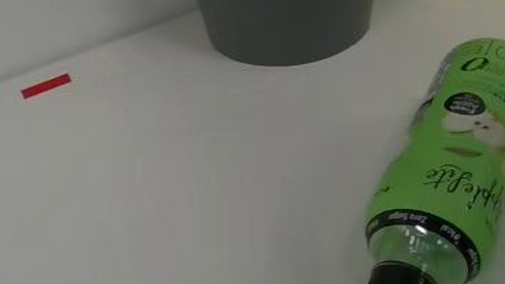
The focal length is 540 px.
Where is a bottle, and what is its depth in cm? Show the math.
Location: (441, 208)
Endpoints: (387, 173), (504, 206)
Size in the image = √((504 - 387)² + (206 - 173)²) = 122 px
Physical size ≈ 5.7 cm
Depth = focal length · physical size / size in the image = 540 · 5.7 / 122 = 25.2 cm
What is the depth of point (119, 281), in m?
0.32
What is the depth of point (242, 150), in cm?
39.0
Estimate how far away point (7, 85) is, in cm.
52.0
